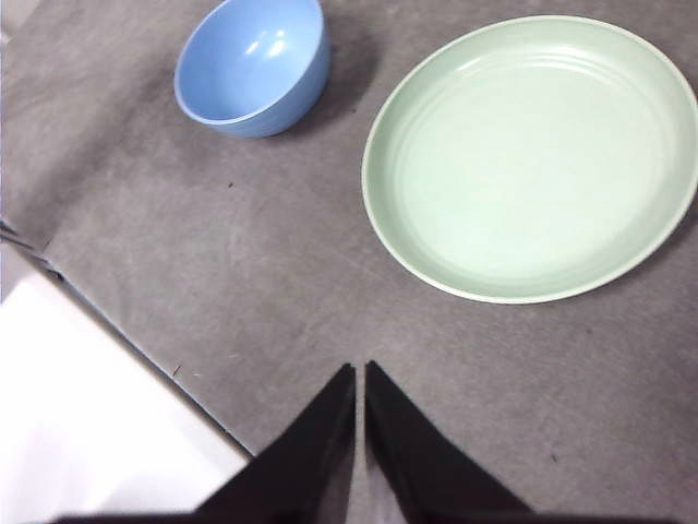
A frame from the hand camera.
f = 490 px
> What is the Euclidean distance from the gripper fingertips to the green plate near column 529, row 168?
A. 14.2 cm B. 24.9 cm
B
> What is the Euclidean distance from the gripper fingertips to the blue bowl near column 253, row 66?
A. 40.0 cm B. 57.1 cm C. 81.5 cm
A
